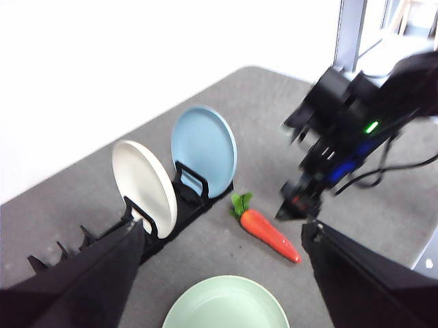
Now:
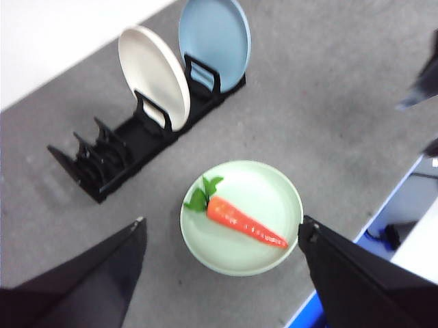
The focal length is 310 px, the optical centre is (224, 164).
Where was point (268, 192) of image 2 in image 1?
[255, 312]
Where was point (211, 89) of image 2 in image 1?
[199, 194]
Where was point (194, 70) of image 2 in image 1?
[184, 175]
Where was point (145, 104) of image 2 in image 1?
[133, 210]
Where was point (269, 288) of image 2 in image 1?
out of view
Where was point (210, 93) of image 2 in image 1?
[198, 199]
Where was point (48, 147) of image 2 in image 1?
[28, 257]
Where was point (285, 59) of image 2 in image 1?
[271, 166]
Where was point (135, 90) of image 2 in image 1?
[124, 196]
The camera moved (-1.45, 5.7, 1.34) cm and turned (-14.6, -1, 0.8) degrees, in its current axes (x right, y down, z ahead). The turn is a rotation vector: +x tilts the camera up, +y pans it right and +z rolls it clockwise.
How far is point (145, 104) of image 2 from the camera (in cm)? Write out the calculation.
In image 1: (133, 210)
Lens distortion: small
Corrected for the turn = (133, 210) rotated by (14.6, 1, -0.8) degrees = (139, 132)
Parallax in y = 132 - 104 = 28 px
Pixels from centre = 132 - 164 = -32 px
Depth = (focal length × move down - pixels from centre × move ahead) / parallax = (310 × 5.7 - (-32) × 1.34) / 28 = (1767 - (-42.88)) / 28 = 1809.88 / 28 = 64.6 cm
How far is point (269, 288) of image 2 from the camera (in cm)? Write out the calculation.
In image 1: out of view, so can't triangulate
Depth by eye ≈ 46.8 cm
